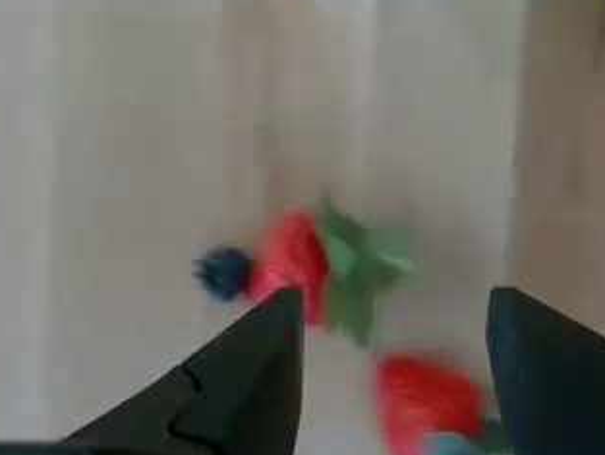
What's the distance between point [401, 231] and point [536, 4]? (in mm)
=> I get 80 mm.
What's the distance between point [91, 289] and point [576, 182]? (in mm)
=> I get 152 mm.
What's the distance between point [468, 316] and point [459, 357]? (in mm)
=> I get 13 mm.
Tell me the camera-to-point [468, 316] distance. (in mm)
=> It's roughly 190 mm from the lens.
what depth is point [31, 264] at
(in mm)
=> Roughly 197 mm.
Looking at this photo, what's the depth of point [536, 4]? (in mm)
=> 183 mm from the camera.
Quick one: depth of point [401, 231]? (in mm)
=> About 189 mm from the camera.
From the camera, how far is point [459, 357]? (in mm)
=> I'd say 191 mm.
